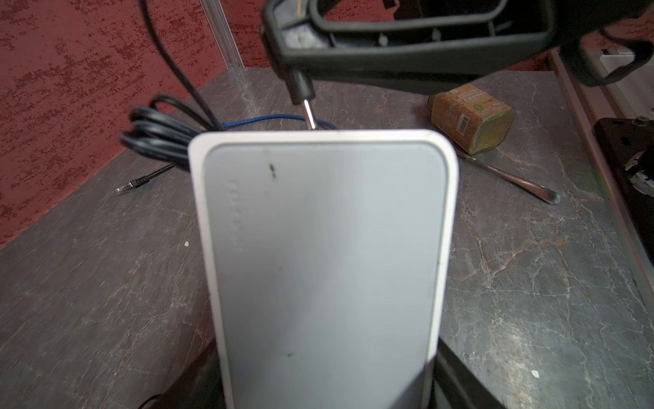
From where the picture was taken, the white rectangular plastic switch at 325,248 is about 64 millimetres away.
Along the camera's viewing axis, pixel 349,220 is 62 millimetres out.
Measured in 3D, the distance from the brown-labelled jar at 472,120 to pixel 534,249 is 144 millimetres.
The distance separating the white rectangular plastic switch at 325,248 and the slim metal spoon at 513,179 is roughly 294 millimetres.
